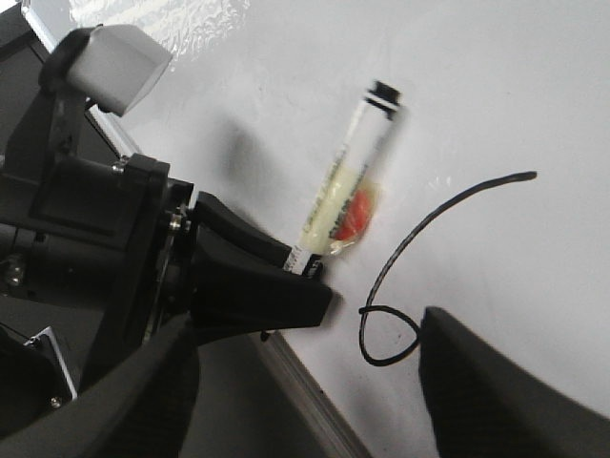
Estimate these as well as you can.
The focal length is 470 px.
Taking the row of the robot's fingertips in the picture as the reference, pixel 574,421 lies below it.
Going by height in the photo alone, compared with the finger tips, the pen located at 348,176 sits higher.
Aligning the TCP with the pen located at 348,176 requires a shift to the right.
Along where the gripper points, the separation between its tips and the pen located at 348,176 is 10.0 cm.
